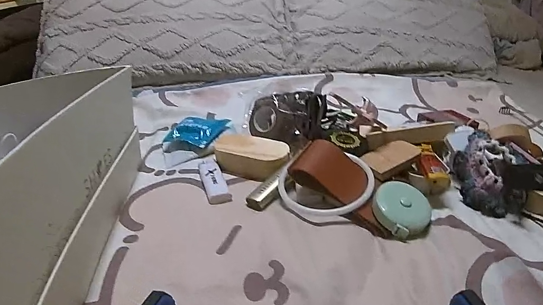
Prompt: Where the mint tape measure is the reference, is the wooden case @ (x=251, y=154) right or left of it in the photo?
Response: Left.

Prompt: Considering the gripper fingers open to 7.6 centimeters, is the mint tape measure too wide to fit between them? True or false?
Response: False.

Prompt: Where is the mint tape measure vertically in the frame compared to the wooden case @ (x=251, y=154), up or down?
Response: Down.

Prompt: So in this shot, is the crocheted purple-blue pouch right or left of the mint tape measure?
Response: Right.

